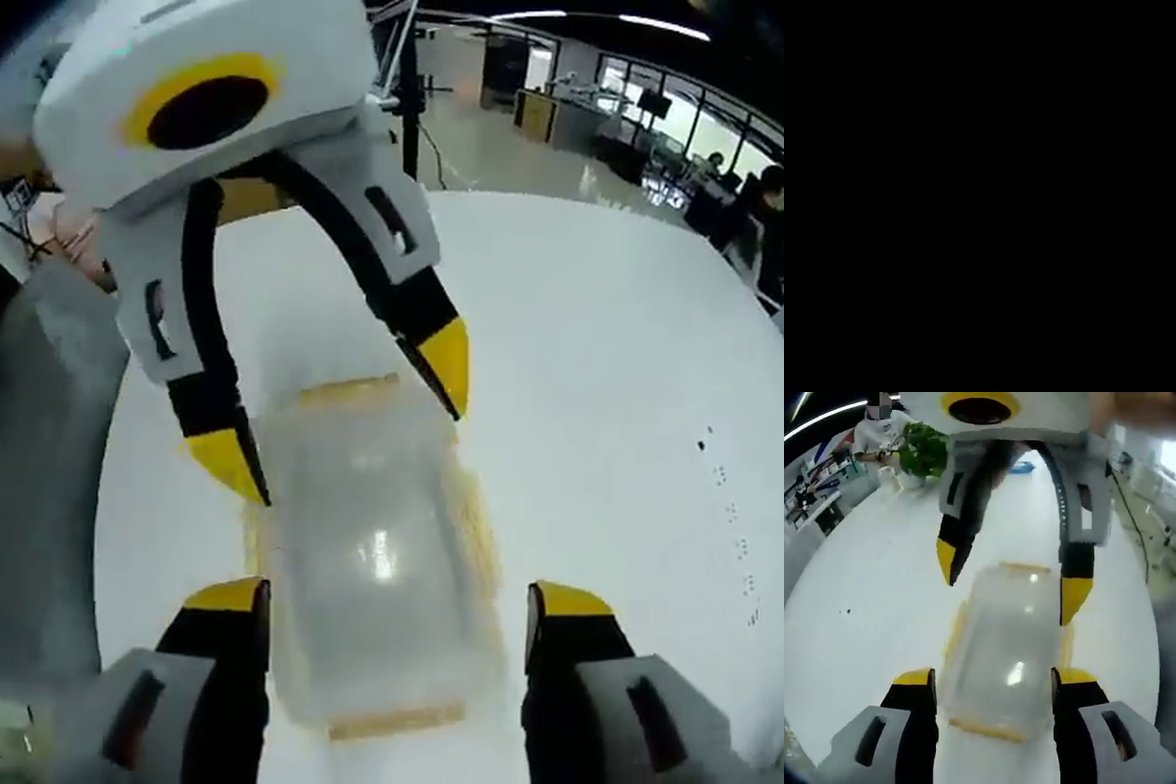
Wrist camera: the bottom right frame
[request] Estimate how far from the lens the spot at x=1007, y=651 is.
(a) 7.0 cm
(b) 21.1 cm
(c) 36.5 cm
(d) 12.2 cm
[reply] (b) 21.1 cm
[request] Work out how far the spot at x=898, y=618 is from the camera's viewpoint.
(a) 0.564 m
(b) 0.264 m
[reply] (b) 0.264 m
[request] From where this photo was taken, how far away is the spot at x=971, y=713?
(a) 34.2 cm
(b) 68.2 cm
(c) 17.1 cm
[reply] (c) 17.1 cm
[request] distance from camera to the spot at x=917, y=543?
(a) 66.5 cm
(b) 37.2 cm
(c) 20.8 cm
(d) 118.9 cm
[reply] (b) 37.2 cm
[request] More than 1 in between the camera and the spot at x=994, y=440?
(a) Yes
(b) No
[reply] (a) Yes
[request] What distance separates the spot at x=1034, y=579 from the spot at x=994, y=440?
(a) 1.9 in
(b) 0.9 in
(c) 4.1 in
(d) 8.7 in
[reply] (d) 8.7 in
